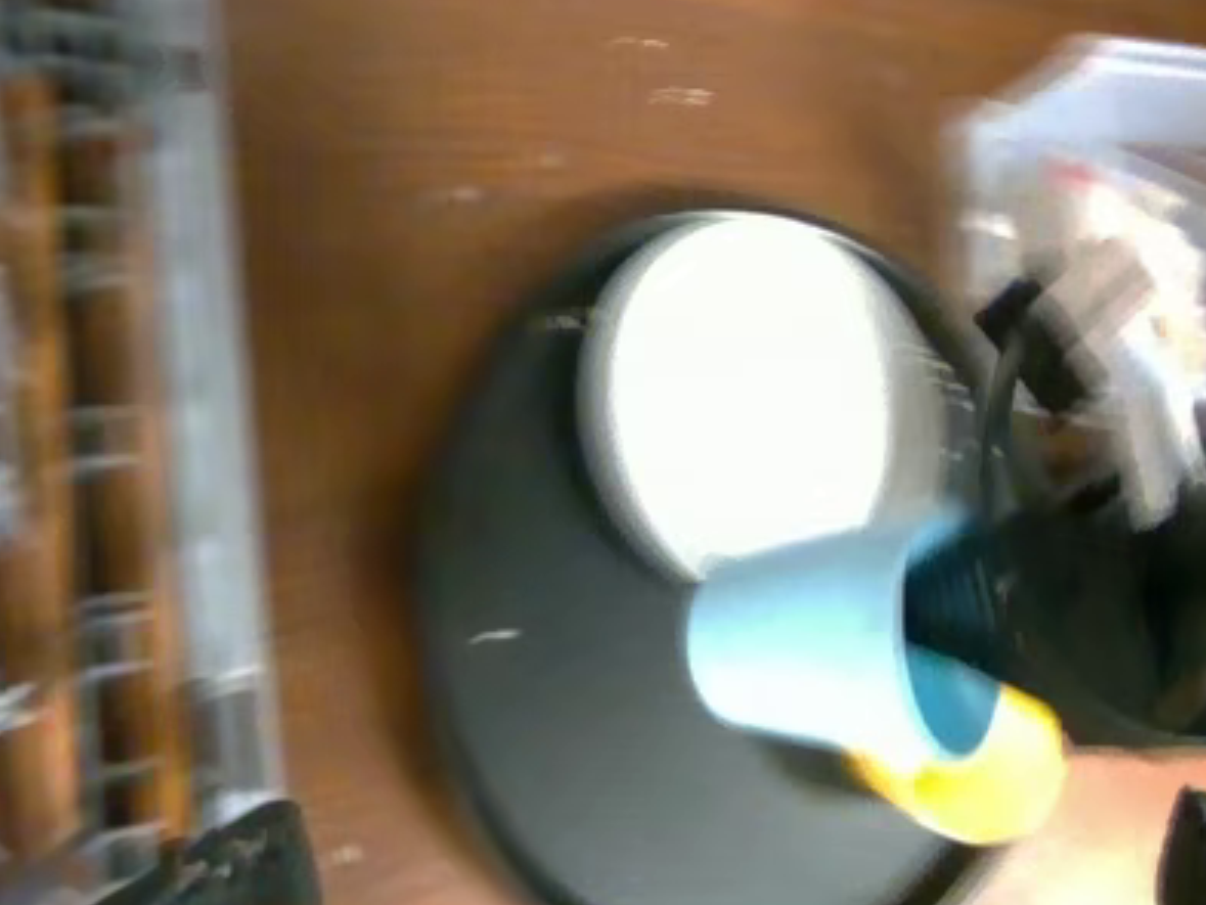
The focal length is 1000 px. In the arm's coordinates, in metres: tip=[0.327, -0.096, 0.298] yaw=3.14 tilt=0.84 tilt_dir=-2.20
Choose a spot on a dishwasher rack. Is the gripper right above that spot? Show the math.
Dishwasher rack: pixel (23, 716)
Going straight down, the gripper lands at: (263, 731)
Gap right in the image ≈ -0.070 m
Gap up in the image ≈ 0.006 m
Image right, in the arm's axes = (cos(yaw), sin(yaw)) = (cos(3.14), sin(3.14)) = (-1.000, 0.002)
Image up, in the arm's axes = (-sin(yaw), cos(yaw)) = (-0.002, -1.000)
Move = gap right * image right + gap up * image up = -0.070 * (-1.000, 0.002) + 0.006 * (-0.002, -1.000) = (0.070, -0.006) m
Target = tip + move = (0.327, -0.096) + (0.070, -0.006) = (0.397, -0.102) m
Distance to move = sqrt(0.070^2 + (-0.006)^2) = 0.070 m
Lined up (within 0.02 m)? 0.070 >= 0.02, so no
